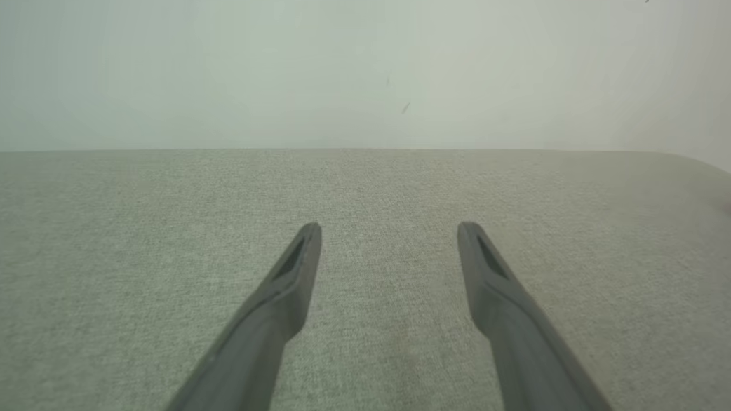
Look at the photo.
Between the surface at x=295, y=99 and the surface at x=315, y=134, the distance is 2.2 inches.
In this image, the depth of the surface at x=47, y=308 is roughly 5.7 inches.
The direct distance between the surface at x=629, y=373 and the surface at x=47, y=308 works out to 10.3 inches.
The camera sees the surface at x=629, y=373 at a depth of 5.6 inches.
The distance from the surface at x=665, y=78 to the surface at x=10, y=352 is 35.1 inches.
